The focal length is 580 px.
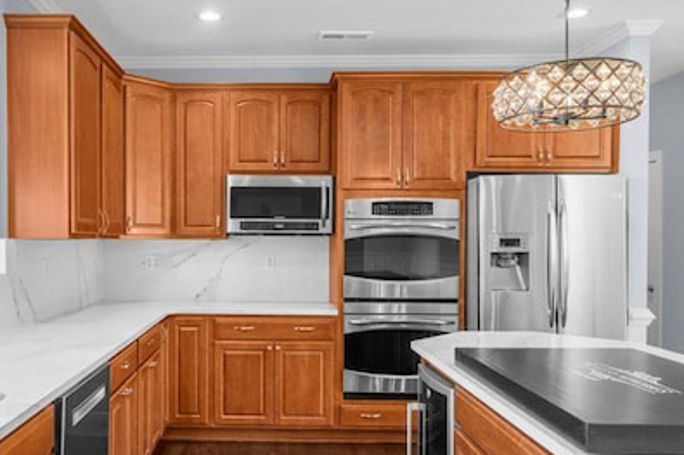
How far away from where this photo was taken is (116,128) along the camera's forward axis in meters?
3.49

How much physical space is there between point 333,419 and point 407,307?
89 centimetres

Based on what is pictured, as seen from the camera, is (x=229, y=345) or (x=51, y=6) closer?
(x=51, y=6)

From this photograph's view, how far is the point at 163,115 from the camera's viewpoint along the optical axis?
3.92 meters

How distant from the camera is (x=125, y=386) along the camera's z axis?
2.51m

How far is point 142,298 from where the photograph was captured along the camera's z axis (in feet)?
13.9

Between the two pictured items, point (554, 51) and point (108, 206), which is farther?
point (554, 51)

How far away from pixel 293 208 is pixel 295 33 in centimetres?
115

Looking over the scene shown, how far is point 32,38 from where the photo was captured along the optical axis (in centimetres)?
262

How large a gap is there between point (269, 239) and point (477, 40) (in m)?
1.99

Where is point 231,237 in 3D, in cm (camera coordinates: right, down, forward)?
(-84, 8, 428)

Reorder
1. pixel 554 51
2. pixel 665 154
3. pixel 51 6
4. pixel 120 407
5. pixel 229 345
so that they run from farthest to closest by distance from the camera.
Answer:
pixel 665 154, pixel 554 51, pixel 229 345, pixel 51 6, pixel 120 407

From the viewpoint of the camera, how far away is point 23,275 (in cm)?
275

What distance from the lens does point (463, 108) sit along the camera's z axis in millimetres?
3988

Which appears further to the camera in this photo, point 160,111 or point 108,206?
point 160,111

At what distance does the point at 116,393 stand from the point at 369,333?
1.87 metres

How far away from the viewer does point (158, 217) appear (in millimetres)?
3860

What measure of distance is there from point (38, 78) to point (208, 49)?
1652 millimetres

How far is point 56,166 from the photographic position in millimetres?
2631

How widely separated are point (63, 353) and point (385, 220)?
2.29m

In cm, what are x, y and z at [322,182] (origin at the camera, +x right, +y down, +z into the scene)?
(-15, -31, 402)

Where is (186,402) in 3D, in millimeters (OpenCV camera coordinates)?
(-1036, 1161, 3687)

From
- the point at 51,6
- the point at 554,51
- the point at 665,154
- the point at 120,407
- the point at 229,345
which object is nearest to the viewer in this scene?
the point at 120,407
